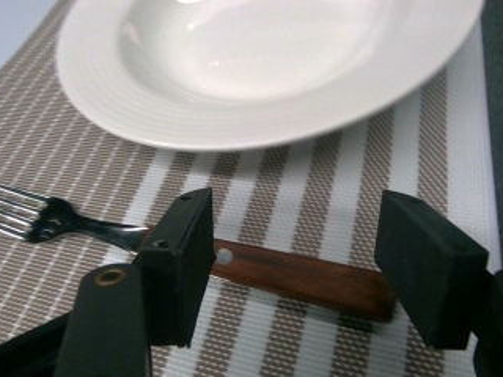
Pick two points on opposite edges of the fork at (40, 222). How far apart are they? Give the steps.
Actual size ≈ 2.3 cm
Edges: (35, 242), (47, 196)
Size in pixels = √((47 - 35)² + (242 - 196)²) = 48 px
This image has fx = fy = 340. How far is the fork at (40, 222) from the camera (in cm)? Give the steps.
Distance from the camera = focal length · actual size / size in pixels = 340 · 2.3 / 48 = 16.3 cm
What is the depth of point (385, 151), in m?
0.155
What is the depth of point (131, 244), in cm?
14.4
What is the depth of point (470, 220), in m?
0.132
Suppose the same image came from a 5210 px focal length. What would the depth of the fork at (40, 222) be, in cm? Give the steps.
Distance from the camera = focal length · actual size / size in pixels = 5210 · 2.3 / 48 = 249.6 cm
